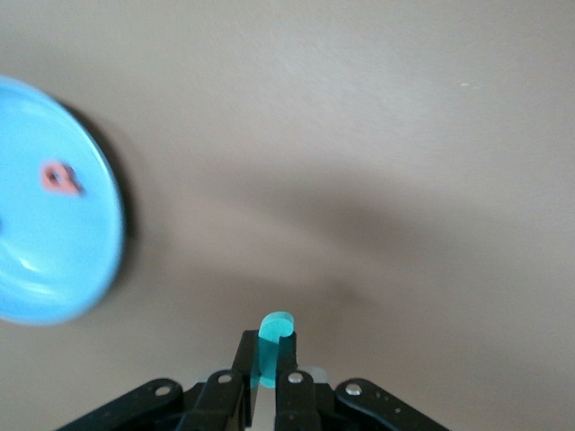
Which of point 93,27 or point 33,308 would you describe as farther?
point 33,308

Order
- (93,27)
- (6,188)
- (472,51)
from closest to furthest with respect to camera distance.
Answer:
(472,51)
(93,27)
(6,188)

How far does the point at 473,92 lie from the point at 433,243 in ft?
0.36

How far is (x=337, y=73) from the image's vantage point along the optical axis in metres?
0.24

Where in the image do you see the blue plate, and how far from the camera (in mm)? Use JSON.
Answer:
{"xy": [54, 241], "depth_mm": 299}

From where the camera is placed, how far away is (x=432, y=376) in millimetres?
284

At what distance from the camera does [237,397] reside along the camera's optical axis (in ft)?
0.36

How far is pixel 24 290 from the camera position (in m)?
0.31

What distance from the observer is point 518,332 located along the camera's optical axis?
266 millimetres

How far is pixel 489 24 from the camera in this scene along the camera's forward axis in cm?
22.5

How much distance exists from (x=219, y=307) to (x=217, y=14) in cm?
22.8

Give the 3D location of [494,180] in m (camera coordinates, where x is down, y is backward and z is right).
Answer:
(-0.028, -0.244, 0.144)

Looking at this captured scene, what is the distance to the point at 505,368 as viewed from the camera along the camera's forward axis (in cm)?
27.3

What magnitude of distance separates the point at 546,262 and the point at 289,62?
0.24 m

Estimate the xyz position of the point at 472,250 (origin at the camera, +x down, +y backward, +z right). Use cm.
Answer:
(2.3, -25.7, 13.5)

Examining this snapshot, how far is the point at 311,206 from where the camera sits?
0.876 feet

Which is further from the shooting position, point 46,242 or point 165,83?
point 46,242

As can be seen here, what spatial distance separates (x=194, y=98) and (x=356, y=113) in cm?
12.1
